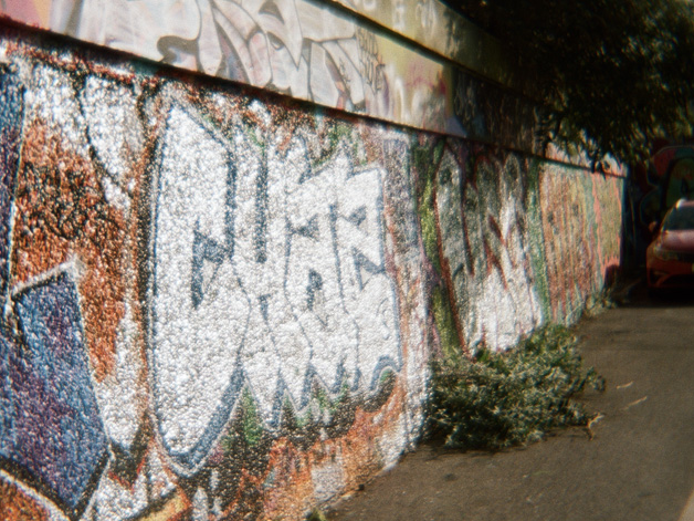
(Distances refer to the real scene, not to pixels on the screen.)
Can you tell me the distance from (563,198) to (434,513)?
22.8 ft

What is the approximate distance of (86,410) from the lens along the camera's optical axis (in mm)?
2437

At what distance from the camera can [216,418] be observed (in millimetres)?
3121

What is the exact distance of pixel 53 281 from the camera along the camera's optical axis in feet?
7.61

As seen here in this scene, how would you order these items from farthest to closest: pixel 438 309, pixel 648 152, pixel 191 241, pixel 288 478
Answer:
1. pixel 648 152
2. pixel 438 309
3. pixel 288 478
4. pixel 191 241

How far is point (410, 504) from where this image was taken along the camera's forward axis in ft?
13.5

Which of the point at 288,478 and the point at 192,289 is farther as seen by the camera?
the point at 288,478

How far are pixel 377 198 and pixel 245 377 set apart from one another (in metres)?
1.71

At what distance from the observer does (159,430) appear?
9.15 feet

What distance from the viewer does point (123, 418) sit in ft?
8.54

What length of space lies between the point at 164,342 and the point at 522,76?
6.06 metres

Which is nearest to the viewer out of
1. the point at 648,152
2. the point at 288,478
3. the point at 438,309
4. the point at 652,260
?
the point at 288,478

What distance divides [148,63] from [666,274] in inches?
409

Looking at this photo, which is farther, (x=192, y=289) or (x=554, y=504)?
(x=554, y=504)

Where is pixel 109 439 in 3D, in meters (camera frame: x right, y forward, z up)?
(-0.79, 2.55, -0.59)

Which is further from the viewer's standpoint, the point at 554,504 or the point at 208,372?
the point at 554,504

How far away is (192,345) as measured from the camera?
2974 millimetres

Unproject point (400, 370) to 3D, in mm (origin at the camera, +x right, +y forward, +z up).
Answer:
(327, 4873, -676)

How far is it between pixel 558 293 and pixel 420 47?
4.79m

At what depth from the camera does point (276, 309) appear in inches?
140

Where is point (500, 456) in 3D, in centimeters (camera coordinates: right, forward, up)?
(93, 490, -120)

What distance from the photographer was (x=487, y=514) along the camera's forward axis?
12.9 ft

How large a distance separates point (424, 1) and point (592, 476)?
3.35 meters
